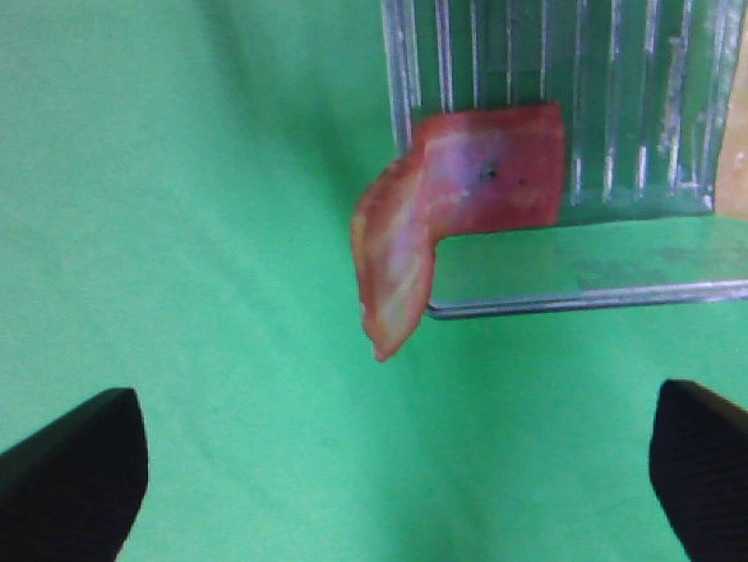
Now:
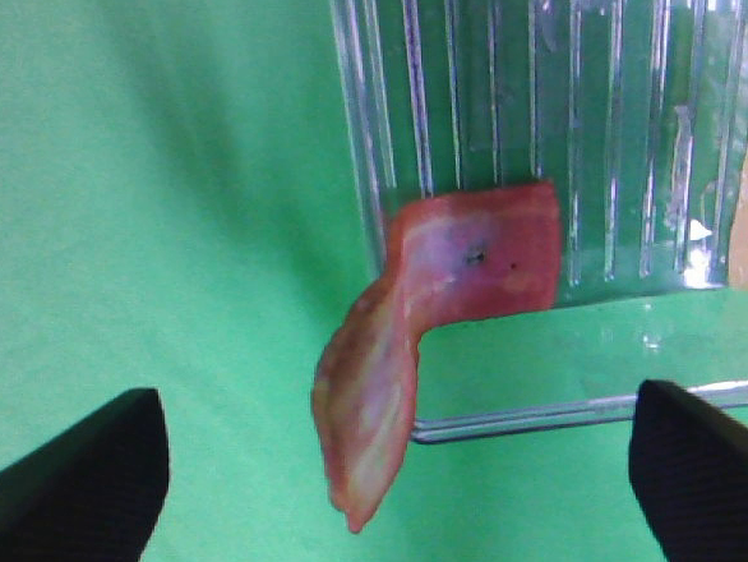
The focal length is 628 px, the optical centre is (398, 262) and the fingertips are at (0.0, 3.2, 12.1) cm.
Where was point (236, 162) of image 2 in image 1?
[280, 71]
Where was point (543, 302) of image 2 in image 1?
[546, 217]
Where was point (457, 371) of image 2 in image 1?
[467, 270]
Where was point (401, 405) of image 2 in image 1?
[420, 275]
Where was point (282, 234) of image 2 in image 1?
[317, 140]
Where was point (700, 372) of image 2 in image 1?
[682, 274]
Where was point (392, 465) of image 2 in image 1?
[411, 320]
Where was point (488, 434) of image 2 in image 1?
[493, 314]
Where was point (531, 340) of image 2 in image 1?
[534, 250]
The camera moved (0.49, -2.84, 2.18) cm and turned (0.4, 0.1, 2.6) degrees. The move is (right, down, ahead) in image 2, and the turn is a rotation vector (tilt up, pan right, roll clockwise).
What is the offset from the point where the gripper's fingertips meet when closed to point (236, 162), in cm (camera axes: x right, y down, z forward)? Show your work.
Match in image 1: (280, 71)
Lens distortion: small
Without the rotation = (280, 71) rotated by (-0.4, -0.1, -2.6) degrees = (271, 81)
Parallax in y = 81 - 162 = -81 px
Pixels from centre = 81 - 262 = -181 px
Depth = (focal length × move down - pixels from centre × move ahead) / parallax = (628 × (-2.84) - (-181) × 2.18) / (-81) = (-1783.52 - (-394.58)) / (-81) = -1388.94 / (-81) = 17.1 cm
Right of the camera = (x - centre x) × depth / focal length = (236 - 398) × 17.1 / 628 = -4.4 cm
Down from the camera = (y - centre y) × depth / focal length = (162 - 262) × 17.1 / 628 = -2.7 cm
From the fingertips = (right, down, depth) - fingertips = (-4.4, -2.7, 17.1) - (0.0, 3.2, 12.1) = (-4.4, -5.9, 5.0) cm
Is that point where the fingertips would close? no
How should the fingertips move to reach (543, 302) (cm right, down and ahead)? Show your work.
Match in image 1: (546, 217)
Lens distortion: small
Without the rotation = (546, 217) rotated by (-0.4, -0.1, -2.6) degrees = (543, 215)
Parallax in y = 215 - 302 = -87 px
Pixels from centre = 215 - 262 = -47 px
Depth = (focal length × move down - pixels from centre × move ahead) / parallax = (628 × (-2.84) - (-47) × 2.18) / (-87) = (-1783.52 - (-102.46)) / (-87) = -1681.06 / (-87) = 19.3 cm
Right of the camera = (x - centre x) × depth / focal length = (543 - 398) × 19.3 / 628 = 4.5 cm
Down from the camera = (y - centre y) × depth / focal length = (302 - 262) × 19.3 / 628 = 1.2 cm
From the fingertips = (right, down, depth) - fingertips = (4.5, 1.2, 19.3) - (0.0, 3.2, 12.1) = (4.5, -2.0, 7.2) cm
Is that point where the fingertips would close? no
